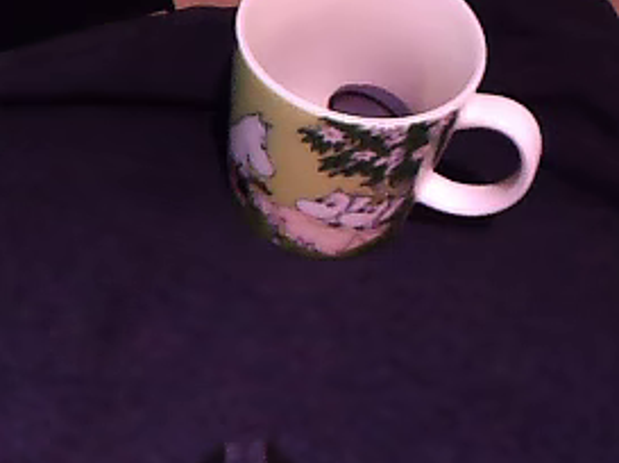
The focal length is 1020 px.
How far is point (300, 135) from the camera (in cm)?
32.2
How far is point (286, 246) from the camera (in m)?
0.37
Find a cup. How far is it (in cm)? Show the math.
Location: (354, 26)
Endpoints: (229, 133), (484, 60)
Apparent span = sqrt((484 - 229)**2 + (133 - 60)**2) = 265 px
Real span ~ 8.7 cm
Distance from the camera = focal length * real span / apparent span = 1020 * 8.7 / 265 = 33.5 cm
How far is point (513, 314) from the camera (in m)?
0.36
